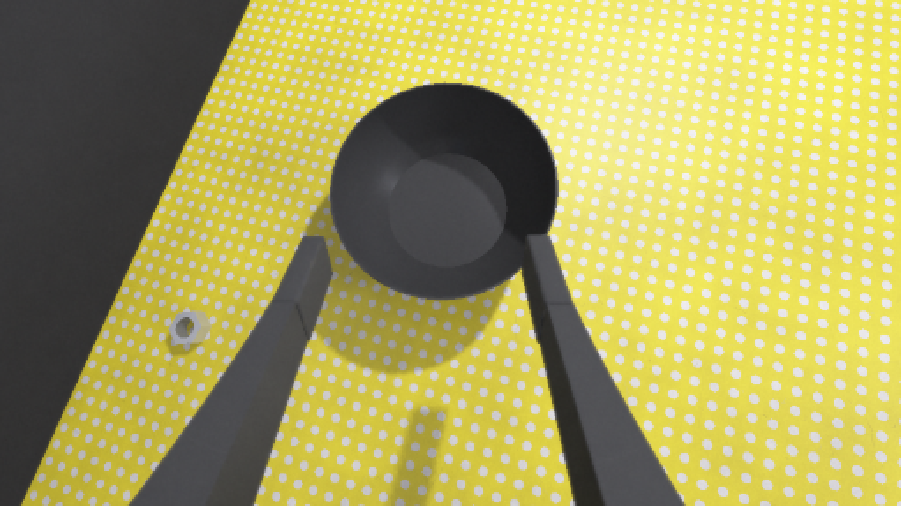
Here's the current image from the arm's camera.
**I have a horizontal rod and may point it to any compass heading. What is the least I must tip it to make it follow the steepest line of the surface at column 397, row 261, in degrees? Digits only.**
51

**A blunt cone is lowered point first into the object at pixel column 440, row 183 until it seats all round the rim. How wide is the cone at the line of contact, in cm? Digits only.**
12

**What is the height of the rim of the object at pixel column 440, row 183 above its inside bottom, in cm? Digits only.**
5

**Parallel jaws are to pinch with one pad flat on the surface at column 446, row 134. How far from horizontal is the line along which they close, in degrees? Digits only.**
39

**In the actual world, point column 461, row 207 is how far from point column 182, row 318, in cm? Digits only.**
19

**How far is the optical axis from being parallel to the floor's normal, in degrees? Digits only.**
10

